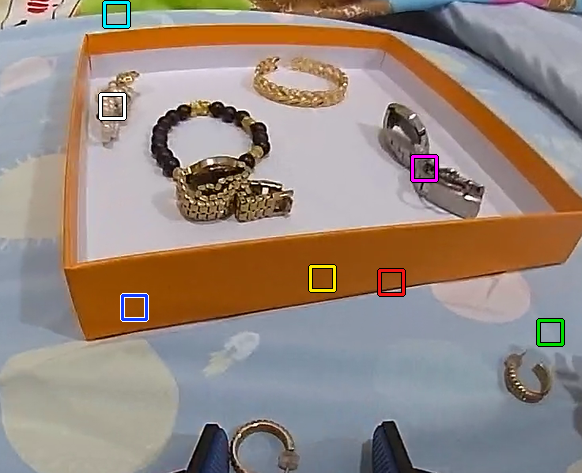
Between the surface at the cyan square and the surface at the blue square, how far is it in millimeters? about 323 mm
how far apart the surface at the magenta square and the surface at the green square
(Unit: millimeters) about 98 mm
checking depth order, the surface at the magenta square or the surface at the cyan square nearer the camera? the surface at the magenta square
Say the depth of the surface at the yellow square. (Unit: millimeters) about 155 mm
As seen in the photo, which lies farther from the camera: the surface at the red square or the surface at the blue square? the surface at the red square
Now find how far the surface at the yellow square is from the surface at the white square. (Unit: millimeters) about 149 mm
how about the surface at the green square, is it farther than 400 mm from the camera no
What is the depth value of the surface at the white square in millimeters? about 230 mm
